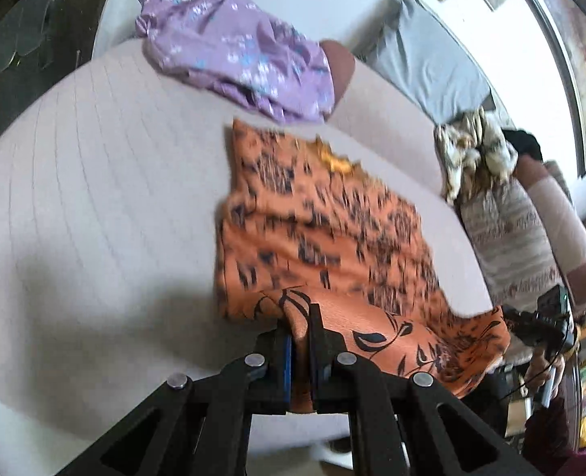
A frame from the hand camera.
Compare the depth of the grey cushion near (425,65) and the beige quilted sofa seat near (93,211). Which is farther?
Answer: The grey cushion.
Compare the depth of point (92,186) and the crumpled purple flowered garment near (235,74). Which is farther?
Answer: The crumpled purple flowered garment near (235,74).
Compare the depth of point (297,327) and point (498,287). Which is farther?
Answer: Point (498,287).
Compare the depth of point (123,244) and point (347,86). Which is farther?
Answer: Point (347,86).
Compare the depth of point (428,211) and point (109,322). Which is farther?
Answer: Point (428,211).
